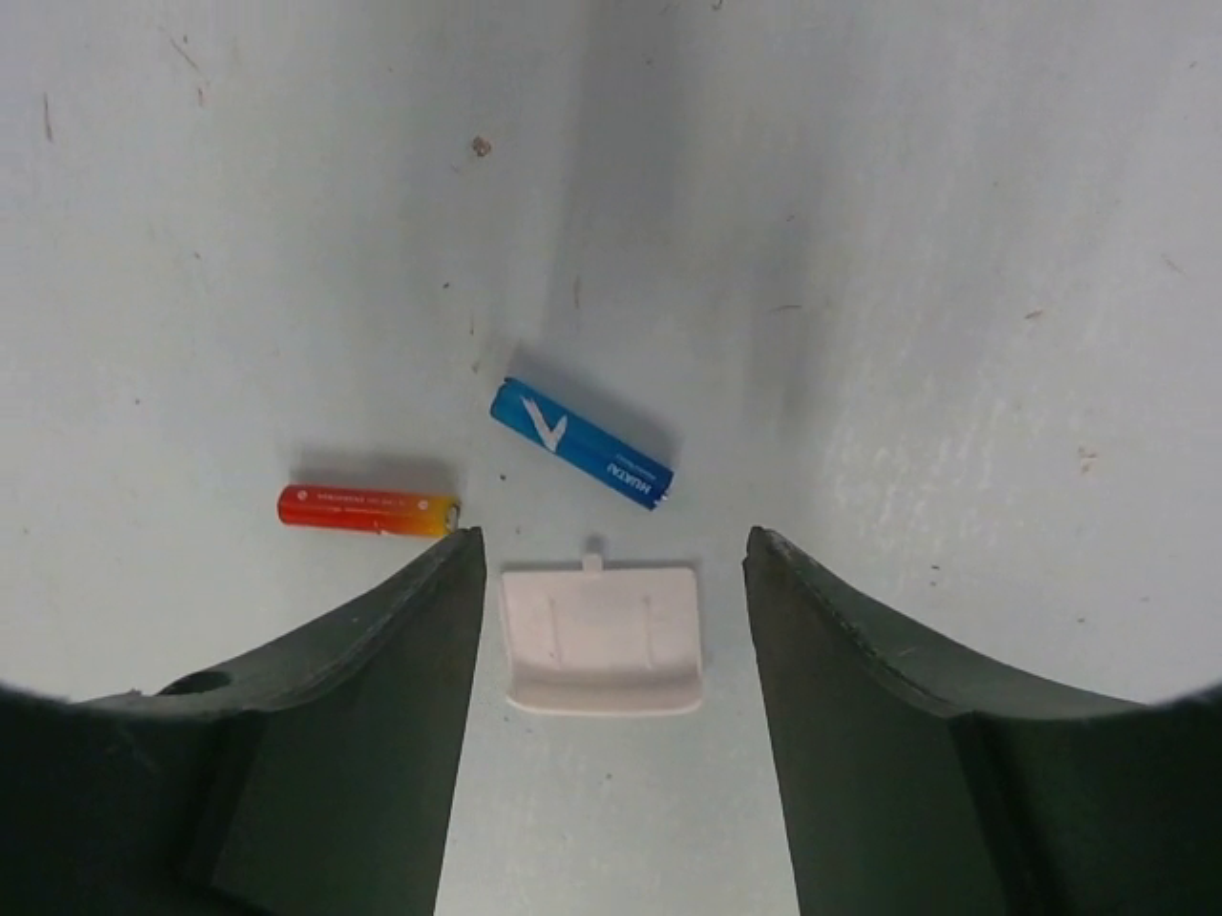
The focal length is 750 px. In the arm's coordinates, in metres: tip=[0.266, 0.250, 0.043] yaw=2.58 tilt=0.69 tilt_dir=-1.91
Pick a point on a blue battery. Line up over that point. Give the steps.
Blue battery: at (527, 411)
Where the gripper would land: (635, 510)
Gap right in the image ≈ -0.023 m
Gap up in the image ≈ 0.025 m
Image right, in the arm's axes = (cos(yaw), sin(yaw)) = (cos(2.58), sin(2.58)) = (-0.846, 0.533)
Image up, in the arm's axes = (-sin(yaw), cos(yaw)) = (-0.533, -0.846)
Move = gap right × image right + gap up × image up = -0.023 × (-0.846, 0.533) + 0.025 × (-0.533, -0.846) = (0.006, -0.033) m
Target = tip + move = (0.266, 0.250) + (0.006, -0.033) = (0.272, 0.217) m
Distance to move = √(0.006² + (-0.033)²) = 0.034 m
Lined up already (within 0.02 m)? 0.034 ≥ 0.02, so no
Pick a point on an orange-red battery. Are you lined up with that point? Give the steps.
Orange-red battery: at (316, 506)
Where the gripper would land: (635, 510)
Gap right in the image ≈ -0.077 m
Gap up in the image ≈ 0.000 m
Image right, in the arm's axes = (cos(yaw), sin(yaw)) = (cos(2.58), sin(2.58)) = (-0.846, 0.533)
Image up, in the arm's axes = (-sin(yaw), cos(yaw)) = (-0.533, -0.846)
Move = gap right × image right + gap up × image up = -0.077 × (-0.846, 0.533) + 0.000 × (-0.533, -0.846) = (0.065, -0.041) m
Target = tip + move = (0.266, 0.250) + (0.065, -0.041) = (0.331, 0.209) m
Distance to move = √(0.065² + (-0.041)²) = 0.077 m
Lined up (within 0.02 m)? 0.077 ≥ 0.02, so no
